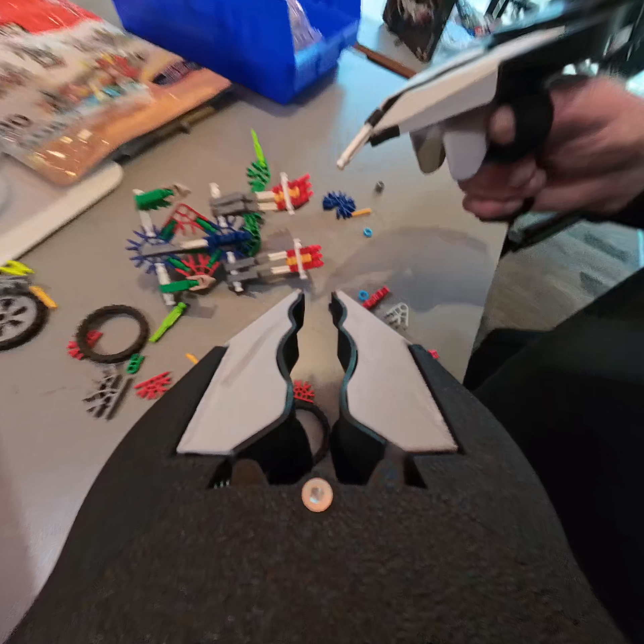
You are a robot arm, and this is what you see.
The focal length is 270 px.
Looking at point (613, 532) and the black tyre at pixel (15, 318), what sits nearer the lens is point (613, 532).
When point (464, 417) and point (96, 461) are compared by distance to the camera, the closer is point (464, 417).
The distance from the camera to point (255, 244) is 25 cm.
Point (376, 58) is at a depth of 125 cm.
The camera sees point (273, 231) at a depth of 27 cm.
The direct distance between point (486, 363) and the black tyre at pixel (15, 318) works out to 39 cm.
